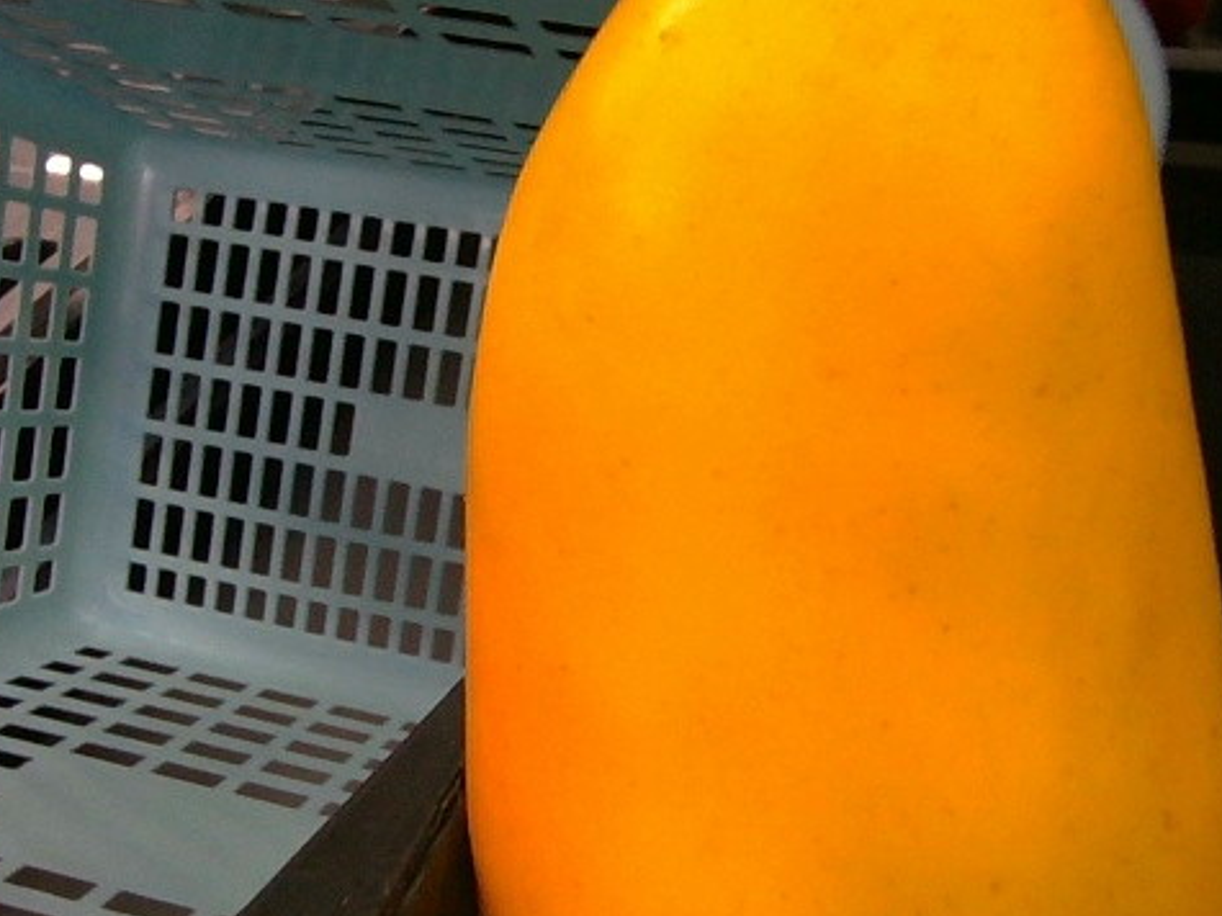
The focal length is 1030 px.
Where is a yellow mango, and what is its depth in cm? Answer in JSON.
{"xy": [852, 726], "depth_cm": 6.2}
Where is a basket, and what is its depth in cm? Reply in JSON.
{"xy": [219, 81], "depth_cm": 31.4}
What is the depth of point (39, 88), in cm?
35.0
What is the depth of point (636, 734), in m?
0.064
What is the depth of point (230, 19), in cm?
25.3
